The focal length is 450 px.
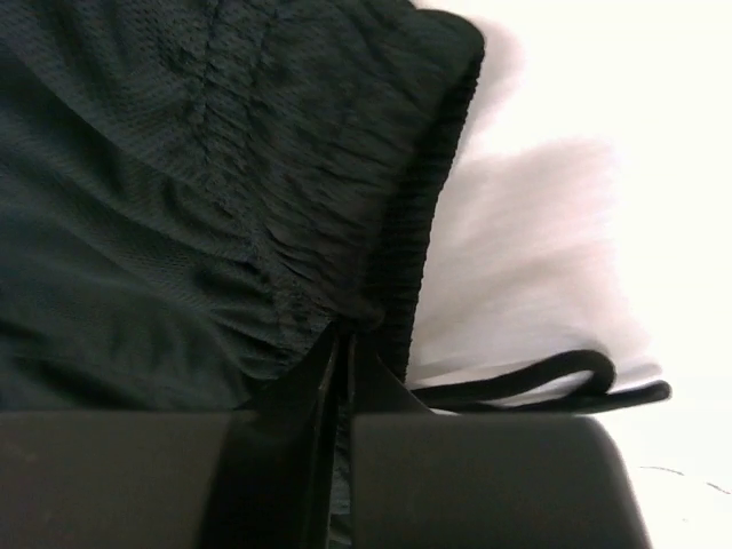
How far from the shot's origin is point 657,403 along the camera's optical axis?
0.15 m

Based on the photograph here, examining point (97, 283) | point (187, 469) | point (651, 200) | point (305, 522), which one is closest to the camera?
point (187, 469)

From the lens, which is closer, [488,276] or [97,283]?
[488,276]

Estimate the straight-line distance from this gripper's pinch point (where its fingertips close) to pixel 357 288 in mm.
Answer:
16

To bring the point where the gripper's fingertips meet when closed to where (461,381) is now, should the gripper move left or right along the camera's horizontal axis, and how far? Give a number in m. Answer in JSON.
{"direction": "right", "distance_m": 0.042}

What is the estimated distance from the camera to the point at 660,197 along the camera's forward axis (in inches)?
4.41

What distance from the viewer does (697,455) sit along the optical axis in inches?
6.35

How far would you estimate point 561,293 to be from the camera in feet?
0.45

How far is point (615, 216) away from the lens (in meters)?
0.12

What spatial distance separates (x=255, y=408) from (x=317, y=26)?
0.09 metres

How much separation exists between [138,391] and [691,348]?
0.23 meters

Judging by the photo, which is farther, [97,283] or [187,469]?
[97,283]

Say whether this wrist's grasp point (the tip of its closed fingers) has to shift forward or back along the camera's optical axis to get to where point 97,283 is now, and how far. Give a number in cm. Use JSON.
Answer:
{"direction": "forward", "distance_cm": 2.9}

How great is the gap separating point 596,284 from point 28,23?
0.577 feet

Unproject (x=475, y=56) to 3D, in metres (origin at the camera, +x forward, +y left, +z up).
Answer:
(0.102, -0.025, 0.051)

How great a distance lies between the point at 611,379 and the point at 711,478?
67mm

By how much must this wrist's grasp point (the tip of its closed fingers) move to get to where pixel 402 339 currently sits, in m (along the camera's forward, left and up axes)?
(0.001, -0.018, -0.003)

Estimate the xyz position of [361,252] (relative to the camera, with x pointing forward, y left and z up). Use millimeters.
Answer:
(137, 1, 9)

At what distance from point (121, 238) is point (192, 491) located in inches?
5.89

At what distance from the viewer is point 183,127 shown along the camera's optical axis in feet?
0.43

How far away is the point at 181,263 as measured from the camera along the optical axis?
0.518ft

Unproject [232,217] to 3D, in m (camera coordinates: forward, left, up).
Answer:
(0.145, 0.043, 0.021)

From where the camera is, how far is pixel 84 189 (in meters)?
0.15

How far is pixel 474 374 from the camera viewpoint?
165 mm

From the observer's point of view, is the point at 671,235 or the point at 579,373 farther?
the point at 579,373

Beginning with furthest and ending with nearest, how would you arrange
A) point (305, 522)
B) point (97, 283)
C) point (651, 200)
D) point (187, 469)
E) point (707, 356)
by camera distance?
point (97, 283), point (707, 356), point (651, 200), point (305, 522), point (187, 469)
